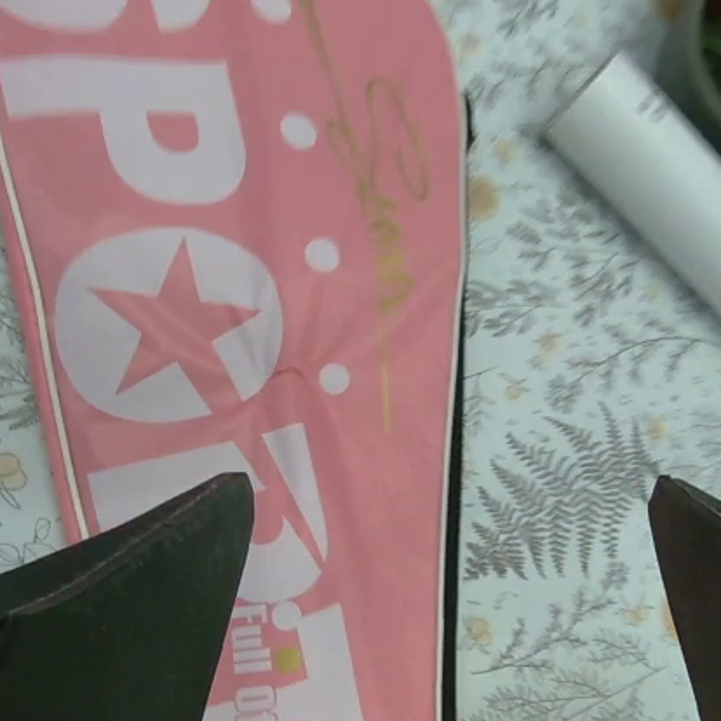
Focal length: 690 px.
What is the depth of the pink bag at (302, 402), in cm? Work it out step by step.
Actual size ~ 19.7 cm
Edges: (40, 402), (451, 402)
Size in the image = 451 - 40 = 411 px
Depth = focal length * actual size / size in the image = 690 * 19.7 / 411 = 33.1 cm
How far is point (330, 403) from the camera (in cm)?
34.9
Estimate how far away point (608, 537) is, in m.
0.43
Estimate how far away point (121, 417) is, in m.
0.32
